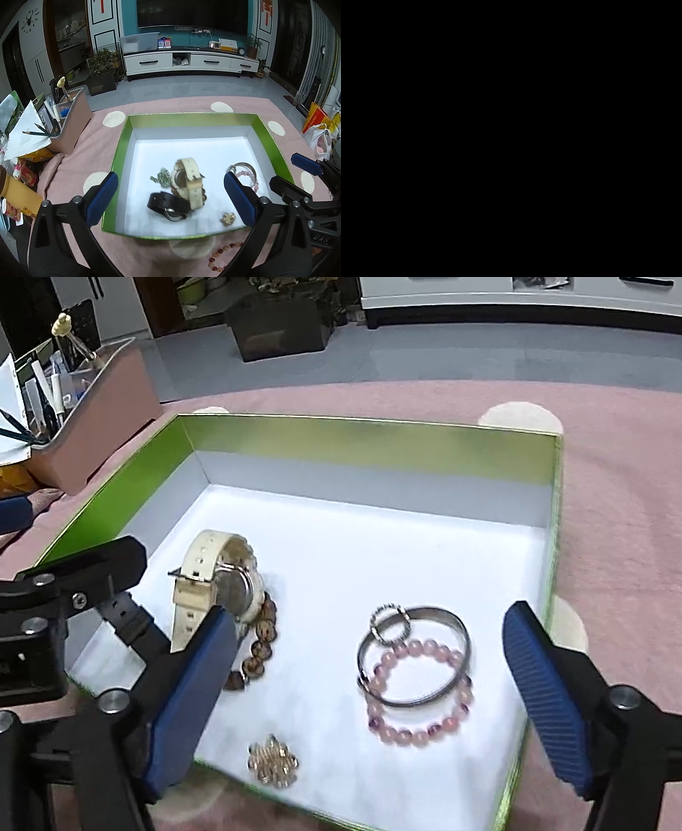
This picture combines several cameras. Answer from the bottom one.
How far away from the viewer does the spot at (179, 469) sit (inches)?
~13.1 inches
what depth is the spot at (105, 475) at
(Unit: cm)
~43.2 centimetres
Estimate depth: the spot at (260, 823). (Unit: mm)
~185 millimetres
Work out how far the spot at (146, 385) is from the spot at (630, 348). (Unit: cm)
~159.5 centimetres
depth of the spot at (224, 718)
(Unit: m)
~0.226 metres
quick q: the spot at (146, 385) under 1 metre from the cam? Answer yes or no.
yes
